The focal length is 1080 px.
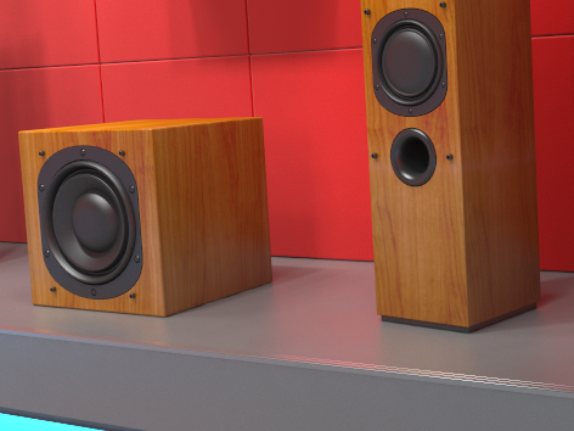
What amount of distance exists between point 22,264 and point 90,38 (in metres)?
0.63

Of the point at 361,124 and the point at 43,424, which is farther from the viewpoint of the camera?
the point at 361,124

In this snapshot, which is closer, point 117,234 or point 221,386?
point 221,386

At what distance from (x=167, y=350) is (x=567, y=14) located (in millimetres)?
1054

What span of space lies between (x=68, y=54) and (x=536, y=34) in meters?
1.37

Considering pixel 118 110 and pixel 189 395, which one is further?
pixel 118 110

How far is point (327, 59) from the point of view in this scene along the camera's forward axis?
2.52 meters

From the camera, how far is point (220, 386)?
1.80 m

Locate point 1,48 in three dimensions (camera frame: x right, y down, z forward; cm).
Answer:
(-81, -48, 315)

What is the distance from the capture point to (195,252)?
7.08ft

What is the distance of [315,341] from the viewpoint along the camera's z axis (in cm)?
183

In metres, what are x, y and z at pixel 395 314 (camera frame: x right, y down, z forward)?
(0.19, 0.18, 1.90)

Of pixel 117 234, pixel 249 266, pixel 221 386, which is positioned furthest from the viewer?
pixel 249 266

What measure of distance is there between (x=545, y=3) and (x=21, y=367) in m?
1.26

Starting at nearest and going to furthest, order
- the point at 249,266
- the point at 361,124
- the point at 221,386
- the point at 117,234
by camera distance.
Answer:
the point at 221,386, the point at 117,234, the point at 249,266, the point at 361,124

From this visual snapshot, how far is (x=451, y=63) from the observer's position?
5.72 feet

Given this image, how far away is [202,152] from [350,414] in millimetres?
717

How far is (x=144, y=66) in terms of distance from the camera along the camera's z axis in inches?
112

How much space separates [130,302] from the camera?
2.14 metres

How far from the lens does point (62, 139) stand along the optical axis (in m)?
2.18

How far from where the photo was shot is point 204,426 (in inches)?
72.0

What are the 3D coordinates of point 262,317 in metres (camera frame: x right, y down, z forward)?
(-0.05, 0.19, 2.04)

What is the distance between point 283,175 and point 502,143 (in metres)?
0.89
